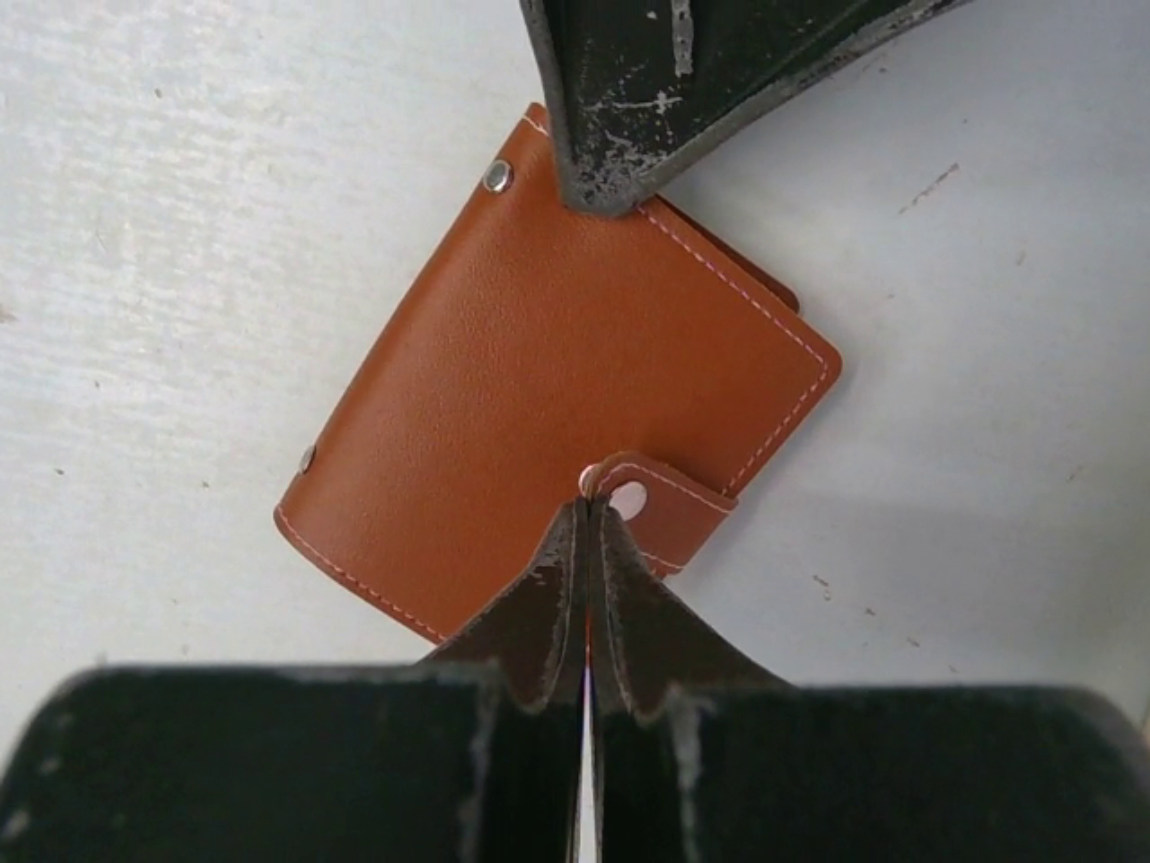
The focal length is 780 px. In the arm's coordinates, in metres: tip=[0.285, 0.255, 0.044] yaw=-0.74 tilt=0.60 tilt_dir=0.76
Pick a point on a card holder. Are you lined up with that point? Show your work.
Card holder: pixel (597, 360)
Spot straight below the gripper: (584, 489)
Error right in the image ≈ 0.003 m
Error up in the image ≈ 0.027 m
Image right, in the arm's axes = (cos(yaw), sin(yaw)) = (cos(-0.74), sin(-0.74)) = (0.738, -0.674)
Image up, in the arm's axes = (-sin(yaw), cos(yaw)) = (0.674, 0.738)
Move = error right * image right + error up * image up = 0.003 * (0.738, -0.674) + 0.027 * (0.674, 0.738) = (0.020, 0.018) m
Goal = tip + move = (0.285, 0.255) + (0.020, 0.018) = (0.305, 0.273) m
Distance to move = sqrt(0.020^2 + 0.018^2) = 0.027 m
Lined up (within 0.02 m)? 0.027 >= 0.02, so no
